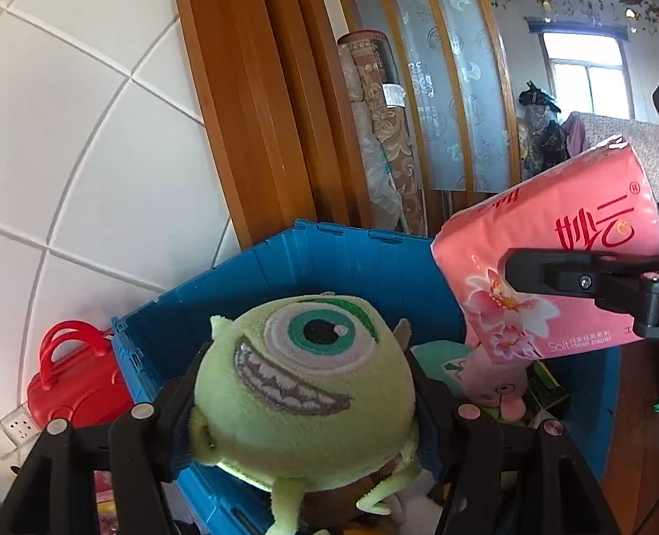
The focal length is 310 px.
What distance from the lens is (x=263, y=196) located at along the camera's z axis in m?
0.73

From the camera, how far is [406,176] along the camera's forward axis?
1.15 m

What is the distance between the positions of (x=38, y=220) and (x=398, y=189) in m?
1.14

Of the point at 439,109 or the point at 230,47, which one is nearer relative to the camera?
the point at 230,47

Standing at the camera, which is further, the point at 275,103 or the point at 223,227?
the point at 223,227

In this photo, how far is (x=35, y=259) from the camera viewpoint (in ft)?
1.34

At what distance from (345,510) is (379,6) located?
63.85 inches

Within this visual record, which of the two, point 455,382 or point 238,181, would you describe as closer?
point 455,382

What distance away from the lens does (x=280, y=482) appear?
6.9cm

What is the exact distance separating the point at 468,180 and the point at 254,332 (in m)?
1.36

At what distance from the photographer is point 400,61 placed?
1.10 m

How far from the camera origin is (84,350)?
0.43 m

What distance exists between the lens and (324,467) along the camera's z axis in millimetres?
69

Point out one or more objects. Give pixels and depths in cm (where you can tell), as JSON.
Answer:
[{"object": "blue plastic bin", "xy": [305, 261], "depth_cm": 61.8}, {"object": "wall socket", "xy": [12, 429]}, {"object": "green one-eyed plush monster", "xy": [305, 383], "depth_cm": 7.6}, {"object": "pink tissue pack", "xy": [529, 222]}]

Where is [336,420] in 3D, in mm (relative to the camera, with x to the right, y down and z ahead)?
(2, 39, 73)

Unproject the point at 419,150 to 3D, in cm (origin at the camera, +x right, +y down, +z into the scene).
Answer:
(40.8, -51.9, 128.2)

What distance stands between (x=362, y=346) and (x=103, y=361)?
53.7 centimetres

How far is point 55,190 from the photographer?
1.395 feet
